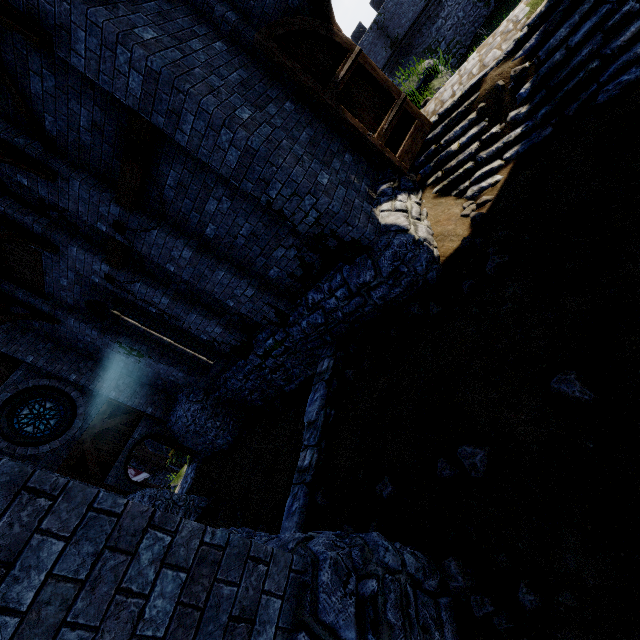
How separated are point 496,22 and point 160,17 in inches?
1086

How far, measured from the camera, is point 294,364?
848cm

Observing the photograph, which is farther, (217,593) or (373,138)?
(373,138)

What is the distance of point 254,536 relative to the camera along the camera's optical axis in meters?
4.41

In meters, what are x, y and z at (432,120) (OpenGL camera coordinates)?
(2.44, 4.33, -6.94)

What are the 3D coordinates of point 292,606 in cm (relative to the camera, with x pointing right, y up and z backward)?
(-20, -211, -236)

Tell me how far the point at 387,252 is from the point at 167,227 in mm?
4435

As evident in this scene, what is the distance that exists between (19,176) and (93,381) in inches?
341

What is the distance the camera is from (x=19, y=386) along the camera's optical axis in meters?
11.1

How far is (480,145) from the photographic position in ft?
19.8

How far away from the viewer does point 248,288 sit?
7035 millimetres

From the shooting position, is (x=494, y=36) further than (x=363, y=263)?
Yes

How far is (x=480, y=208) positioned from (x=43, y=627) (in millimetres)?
6680

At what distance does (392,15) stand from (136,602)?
115ft

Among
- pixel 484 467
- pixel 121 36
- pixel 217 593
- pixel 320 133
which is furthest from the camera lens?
pixel 320 133

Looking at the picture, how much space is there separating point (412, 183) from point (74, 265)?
8160mm

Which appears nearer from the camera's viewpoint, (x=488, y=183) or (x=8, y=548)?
(x=8, y=548)

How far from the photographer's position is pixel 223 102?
458cm

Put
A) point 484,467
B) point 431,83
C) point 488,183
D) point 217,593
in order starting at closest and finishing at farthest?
1. point 217,593
2. point 484,467
3. point 488,183
4. point 431,83

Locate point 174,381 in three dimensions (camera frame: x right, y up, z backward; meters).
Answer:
(-5.76, -2.44, -12.67)

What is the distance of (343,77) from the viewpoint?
5.87 meters

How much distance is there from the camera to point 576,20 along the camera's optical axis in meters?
4.83

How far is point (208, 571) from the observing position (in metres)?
2.16
